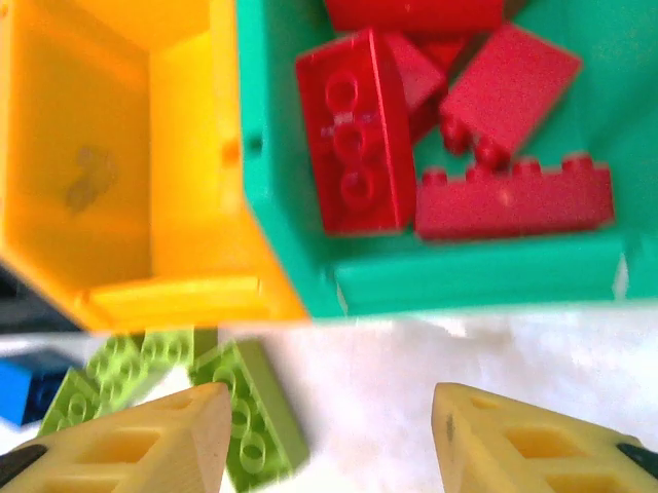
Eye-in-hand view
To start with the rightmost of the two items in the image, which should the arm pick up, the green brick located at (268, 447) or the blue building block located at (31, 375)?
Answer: the green brick
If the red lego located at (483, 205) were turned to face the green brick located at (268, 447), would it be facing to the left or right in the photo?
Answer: left
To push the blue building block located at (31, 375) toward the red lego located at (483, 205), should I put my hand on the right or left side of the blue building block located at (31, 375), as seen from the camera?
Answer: left
